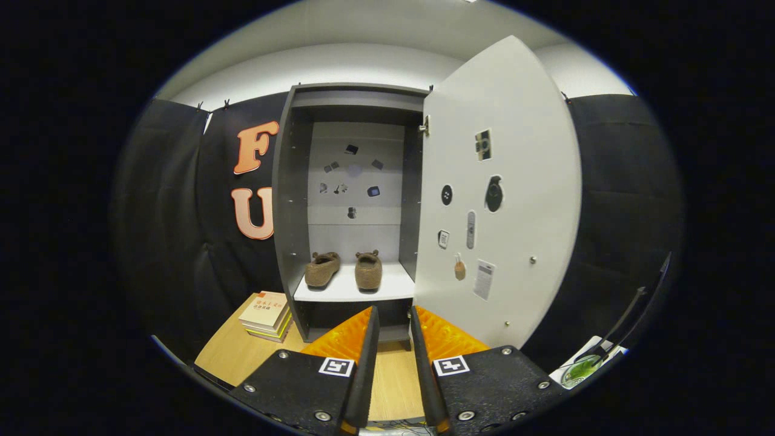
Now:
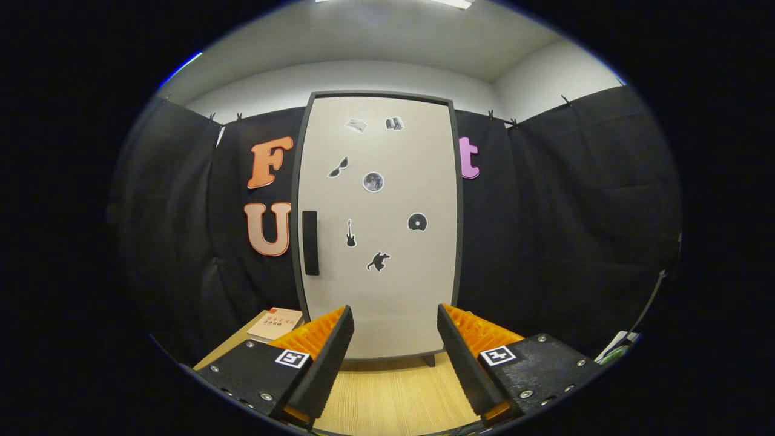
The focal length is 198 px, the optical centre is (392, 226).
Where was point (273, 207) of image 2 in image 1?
[260, 192]
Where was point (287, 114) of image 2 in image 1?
[273, 99]
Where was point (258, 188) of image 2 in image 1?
[244, 173]
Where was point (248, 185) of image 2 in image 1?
[235, 171]
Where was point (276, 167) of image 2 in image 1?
[262, 152]
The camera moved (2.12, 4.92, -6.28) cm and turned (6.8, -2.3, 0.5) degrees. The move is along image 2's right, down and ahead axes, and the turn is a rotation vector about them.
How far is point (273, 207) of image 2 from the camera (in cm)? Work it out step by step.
In image 1: (260, 192)
Lens distortion: too large to triangulate
Depth ≈ 88.8 cm
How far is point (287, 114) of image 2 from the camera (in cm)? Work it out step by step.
In image 1: (273, 99)
Lens distortion: too large to triangulate
Depth ≈ 84.7 cm
